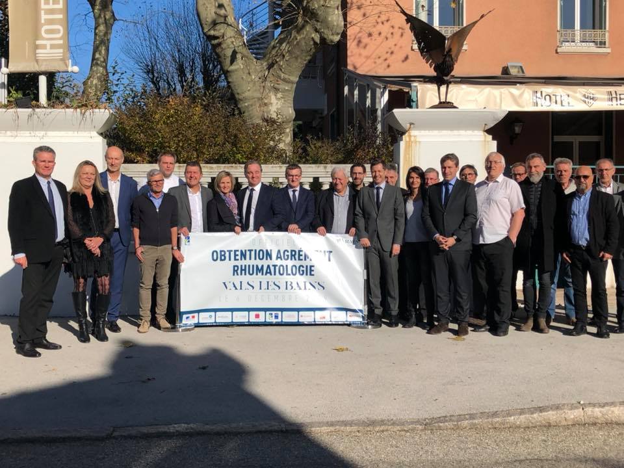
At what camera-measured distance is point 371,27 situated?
18172 mm

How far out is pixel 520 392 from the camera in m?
5.68

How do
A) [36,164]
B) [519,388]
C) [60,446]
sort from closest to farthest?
1. [60,446]
2. [519,388]
3. [36,164]

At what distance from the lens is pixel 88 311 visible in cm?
905

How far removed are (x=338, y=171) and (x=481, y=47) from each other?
462 inches

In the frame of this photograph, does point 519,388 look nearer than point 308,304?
Yes

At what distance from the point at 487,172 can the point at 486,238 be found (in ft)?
2.39

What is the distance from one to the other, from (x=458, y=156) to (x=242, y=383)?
4470 millimetres

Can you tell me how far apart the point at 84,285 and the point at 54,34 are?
3.79 m

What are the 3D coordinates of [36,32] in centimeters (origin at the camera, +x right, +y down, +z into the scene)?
(-362, -264, 934)

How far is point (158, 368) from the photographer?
6.50m

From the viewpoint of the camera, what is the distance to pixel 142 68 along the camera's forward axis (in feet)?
104

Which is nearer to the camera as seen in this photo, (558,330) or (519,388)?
(519,388)

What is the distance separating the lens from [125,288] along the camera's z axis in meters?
8.99

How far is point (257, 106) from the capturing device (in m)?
12.3

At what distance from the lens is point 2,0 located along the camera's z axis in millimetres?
17266

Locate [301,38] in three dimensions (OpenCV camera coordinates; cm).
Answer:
(-17, -338, 1227)

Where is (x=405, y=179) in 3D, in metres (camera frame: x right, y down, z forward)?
(1.20, -0.70, 9.14)

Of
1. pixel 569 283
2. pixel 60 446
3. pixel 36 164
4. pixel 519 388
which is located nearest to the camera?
pixel 60 446

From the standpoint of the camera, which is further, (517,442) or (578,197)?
(578,197)

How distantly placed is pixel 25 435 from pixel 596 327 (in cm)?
626

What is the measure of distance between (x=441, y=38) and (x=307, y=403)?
22.1 feet

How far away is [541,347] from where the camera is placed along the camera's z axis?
7.23 metres
